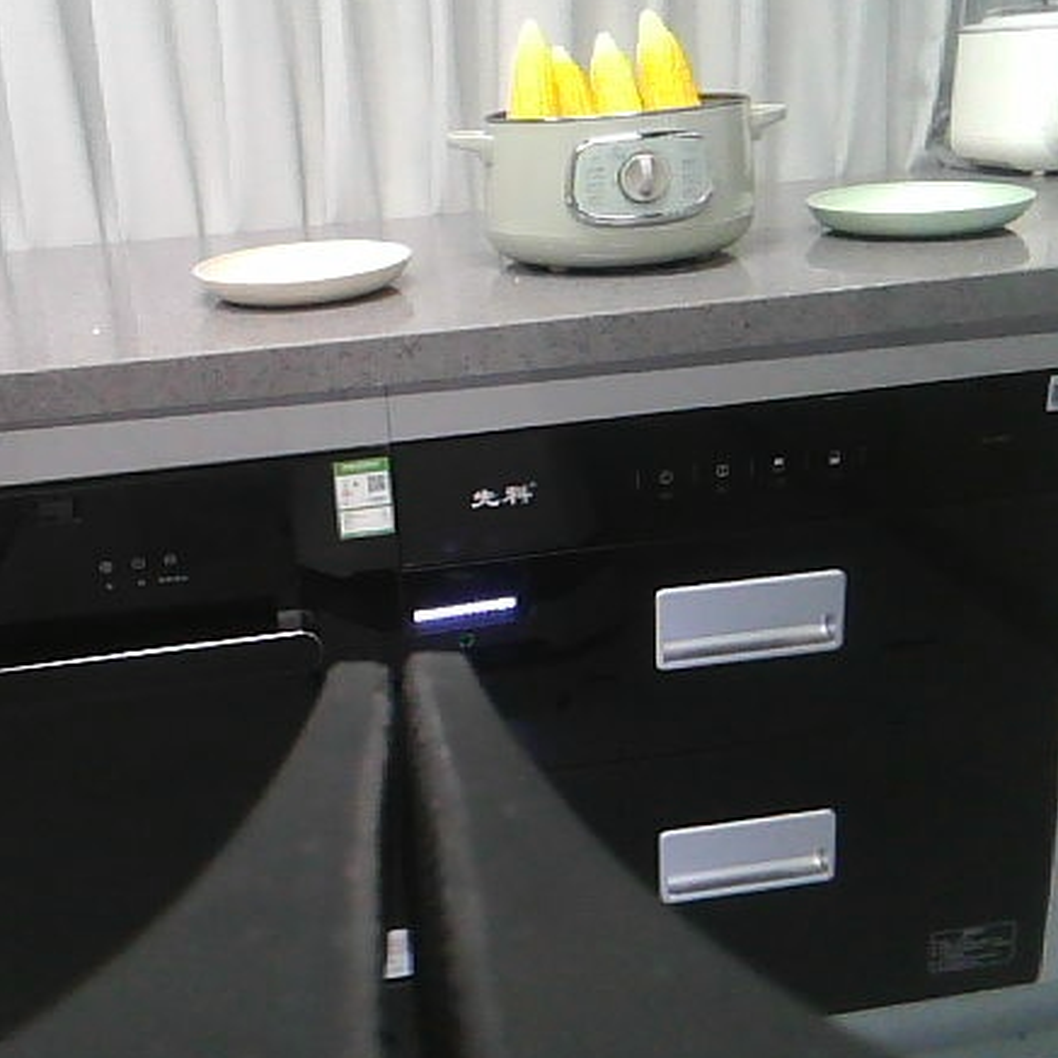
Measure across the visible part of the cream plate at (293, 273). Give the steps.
Real size ≈ 17.2 cm
Edges: (203, 284), (405, 261)
Size in pixels = √((405 - 203)² + (284 - 261)²) = 203 px
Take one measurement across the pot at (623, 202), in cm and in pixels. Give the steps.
Real size ≈ 12.2 cm
Edges: (616, 115), (628, 264)
Size in pixels = √((628 - 616)² + (264 - 115)²) = 149 px
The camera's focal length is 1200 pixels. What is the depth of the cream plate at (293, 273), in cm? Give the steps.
Depth = focal length · real size / size in pixels = 1200 · 17.2 / 203 = 101.7 cm
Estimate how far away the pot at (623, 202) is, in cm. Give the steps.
Depth = focal length · real size / size in pixels = 1200 · 12.2 / 149 = 98.3 cm
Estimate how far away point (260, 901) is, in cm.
7.6
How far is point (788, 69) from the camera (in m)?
1.500
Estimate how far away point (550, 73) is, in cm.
110.7
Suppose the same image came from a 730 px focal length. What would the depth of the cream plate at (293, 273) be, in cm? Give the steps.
Depth = focal length · real size / size in pixels = 730 · 17.2 / 203 = 61.9 cm
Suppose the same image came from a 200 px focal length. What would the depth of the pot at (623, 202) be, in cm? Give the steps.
Depth = focal length · real size / size in pixels = 200 · 12.2 / 149 = 16.4 cm
